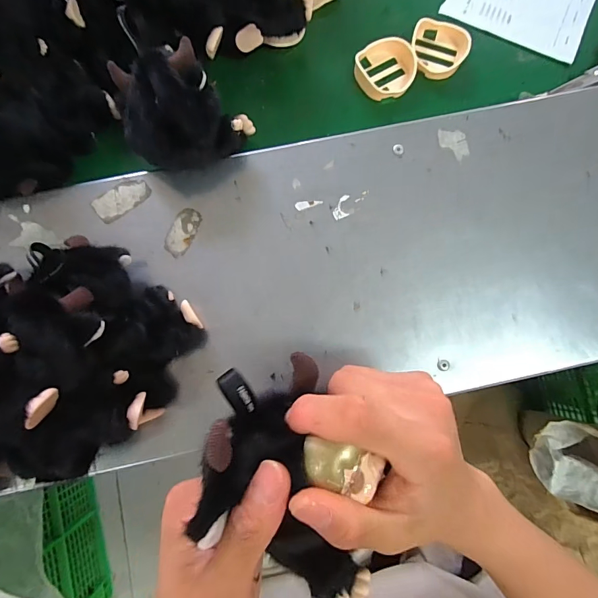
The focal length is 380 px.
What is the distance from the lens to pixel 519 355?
313mm

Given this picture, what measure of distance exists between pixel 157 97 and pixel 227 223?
0.351 feet

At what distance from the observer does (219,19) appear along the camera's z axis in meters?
0.328

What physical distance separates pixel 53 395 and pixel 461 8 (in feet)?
1.666

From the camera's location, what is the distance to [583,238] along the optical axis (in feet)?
1.083

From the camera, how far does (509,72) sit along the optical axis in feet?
1.259

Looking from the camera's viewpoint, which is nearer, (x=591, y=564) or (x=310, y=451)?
(x=310, y=451)

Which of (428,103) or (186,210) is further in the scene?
(428,103)

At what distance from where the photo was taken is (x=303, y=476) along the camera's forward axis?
18.0 centimetres

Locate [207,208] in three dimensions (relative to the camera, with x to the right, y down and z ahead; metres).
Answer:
(-0.079, -0.079, 0.332)

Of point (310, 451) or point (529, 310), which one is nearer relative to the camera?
point (310, 451)

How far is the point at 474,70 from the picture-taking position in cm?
37.7

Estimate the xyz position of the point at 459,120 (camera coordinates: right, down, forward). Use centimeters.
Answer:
(14.4, -16.1, 34.4)

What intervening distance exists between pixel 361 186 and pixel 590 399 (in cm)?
66.3

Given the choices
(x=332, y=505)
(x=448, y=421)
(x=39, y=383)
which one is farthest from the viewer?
(x=39, y=383)

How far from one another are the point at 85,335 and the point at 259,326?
0.125m

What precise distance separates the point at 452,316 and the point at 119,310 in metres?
0.263

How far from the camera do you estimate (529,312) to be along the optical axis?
1.048 ft

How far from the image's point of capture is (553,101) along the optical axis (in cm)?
34.6

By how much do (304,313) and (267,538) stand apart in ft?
0.574

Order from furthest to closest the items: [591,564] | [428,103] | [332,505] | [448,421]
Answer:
[591,564], [428,103], [448,421], [332,505]

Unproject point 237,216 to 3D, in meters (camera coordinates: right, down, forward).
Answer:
(-0.054, -0.071, 0.332)

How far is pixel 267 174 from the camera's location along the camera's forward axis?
0.337m
